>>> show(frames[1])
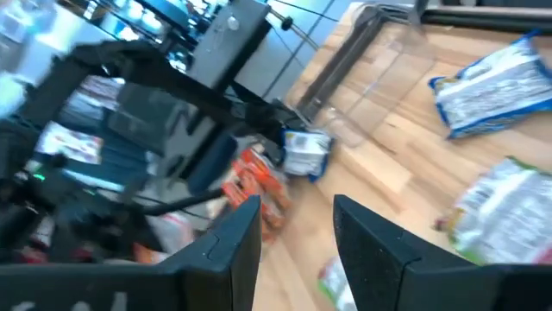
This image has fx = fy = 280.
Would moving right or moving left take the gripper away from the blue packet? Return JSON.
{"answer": "left"}

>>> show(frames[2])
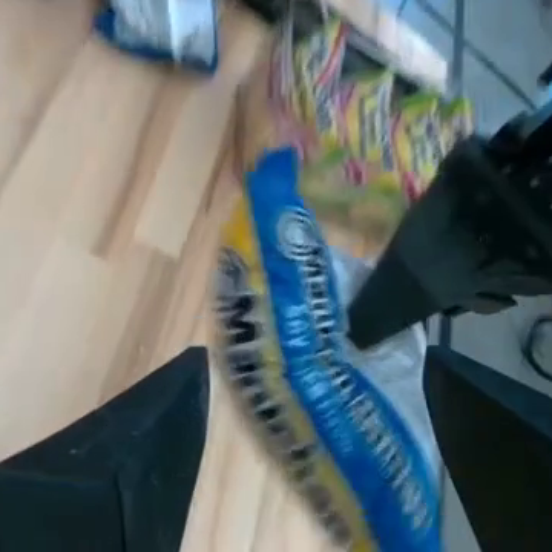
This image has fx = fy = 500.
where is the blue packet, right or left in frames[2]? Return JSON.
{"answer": "left"}

